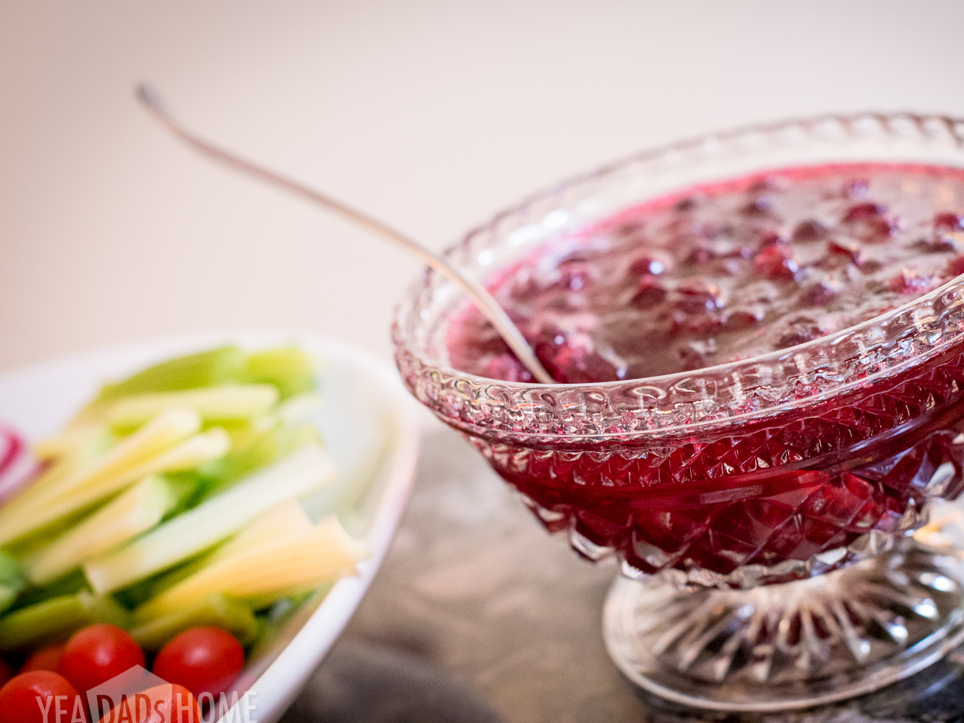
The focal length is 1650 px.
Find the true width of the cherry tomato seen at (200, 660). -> roughly 0.020 m
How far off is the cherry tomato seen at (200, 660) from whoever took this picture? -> roughly 0.371 m
